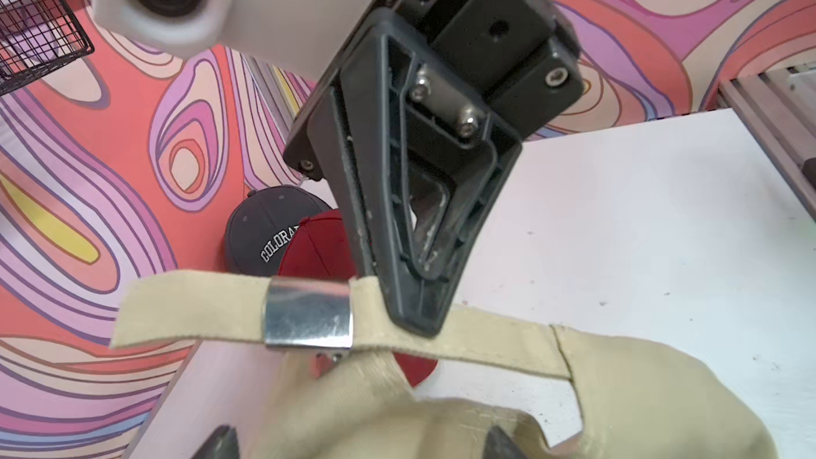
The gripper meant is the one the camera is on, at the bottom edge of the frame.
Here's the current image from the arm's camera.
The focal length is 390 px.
Q: What distance lies between the metal buckle at pixel (308,315) and the tips of the gripper? (Unit: cm)
A: 3.2
